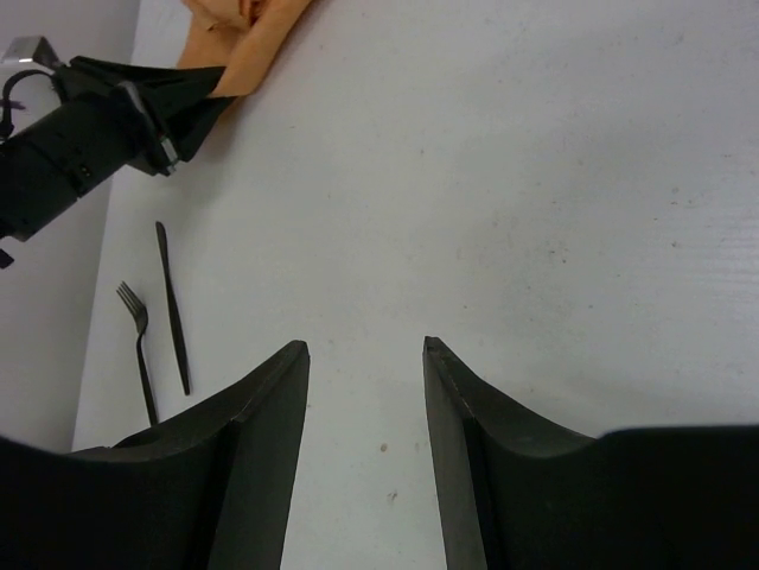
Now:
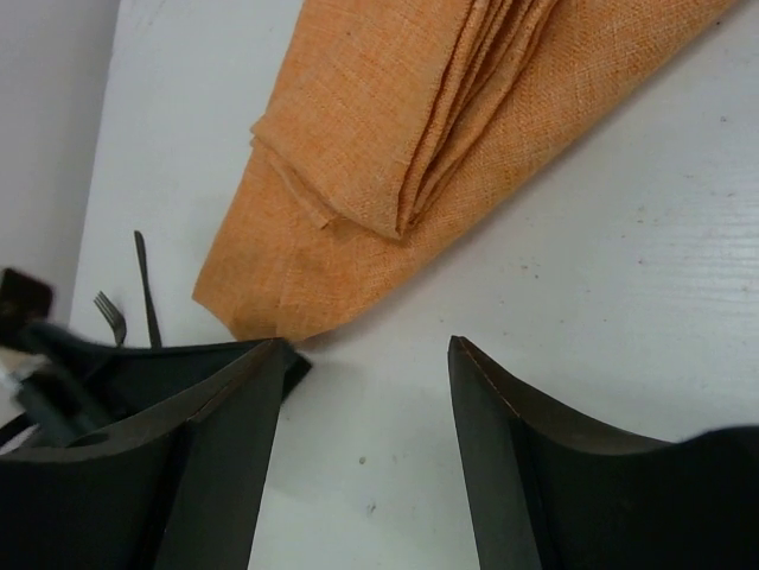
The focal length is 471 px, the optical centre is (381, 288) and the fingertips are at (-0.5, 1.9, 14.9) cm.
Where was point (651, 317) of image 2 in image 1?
[684, 301]
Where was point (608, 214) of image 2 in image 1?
[640, 195]
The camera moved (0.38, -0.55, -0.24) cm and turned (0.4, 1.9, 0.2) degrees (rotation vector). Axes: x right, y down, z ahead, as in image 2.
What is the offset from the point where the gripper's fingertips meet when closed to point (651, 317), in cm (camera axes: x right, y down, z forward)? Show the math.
In image 1: (684, 301)
Lens distortion: small
Without the rotation = (684, 301) rotated by (-0.4, -1.9, -0.2) degrees = (662, 303)
Disparity in y = 303 − 317 = -14 px
Pixels from centre = 303 − 288 = 15 px
Depth = (focal length × move down − pixels from centre × move ahead) ÷ disparity = (471 × (-0.55) − 15 × (-0.24)) ÷ (-14) = (-259.05 − (-3.6)) ÷ (-14) = -255.45 ÷ (-14) = 18.2 cm
Right of the camera ≈ 10.6 cm
Down from the camera ≈ 1.1 cm
From the fingertips = (right, down, depth) − fingertips = (10.6, 1.1, 18.2) − (-0.5, 1.9, 14.9) = (11.1, -0.8, 3.3) cm
Would the fingertips close on that exact spot? no
